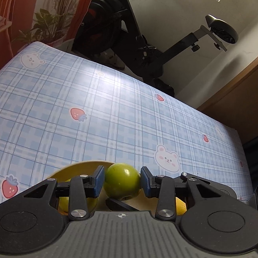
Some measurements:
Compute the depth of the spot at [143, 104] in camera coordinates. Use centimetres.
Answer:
~31.9 centimetres
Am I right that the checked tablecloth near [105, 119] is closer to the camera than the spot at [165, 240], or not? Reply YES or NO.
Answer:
NO
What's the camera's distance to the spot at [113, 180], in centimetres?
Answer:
~14.1 centimetres
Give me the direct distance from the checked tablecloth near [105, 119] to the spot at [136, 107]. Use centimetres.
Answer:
~8.1 centimetres
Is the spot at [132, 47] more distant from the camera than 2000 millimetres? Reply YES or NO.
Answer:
NO
